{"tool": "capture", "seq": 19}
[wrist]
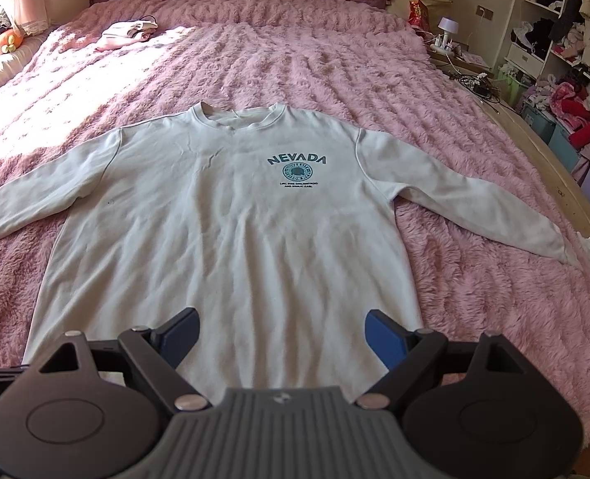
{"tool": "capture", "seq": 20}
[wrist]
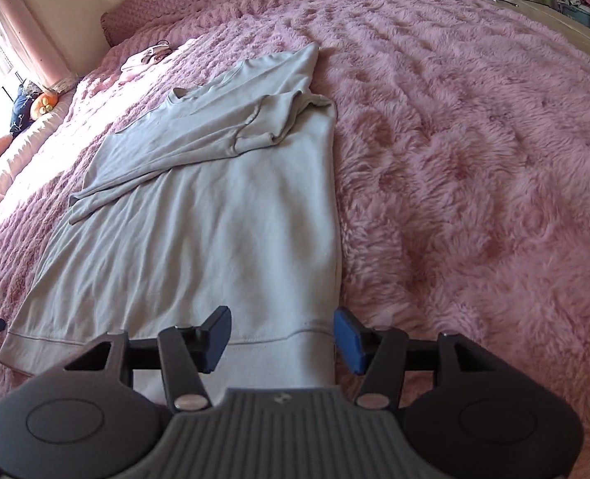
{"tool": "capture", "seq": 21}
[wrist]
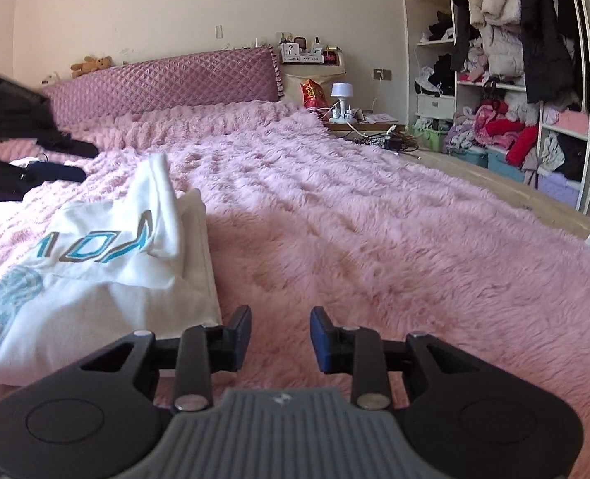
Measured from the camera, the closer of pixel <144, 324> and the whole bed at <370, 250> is pixel <144, 324>.
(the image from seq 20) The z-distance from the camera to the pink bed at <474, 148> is 21.5 centimetres.
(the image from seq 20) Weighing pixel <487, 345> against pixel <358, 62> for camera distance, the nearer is pixel <487, 345>.
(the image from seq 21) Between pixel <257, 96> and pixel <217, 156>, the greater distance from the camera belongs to pixel <257, 96>.
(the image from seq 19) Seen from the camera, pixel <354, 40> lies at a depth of 120.1 centimetres.
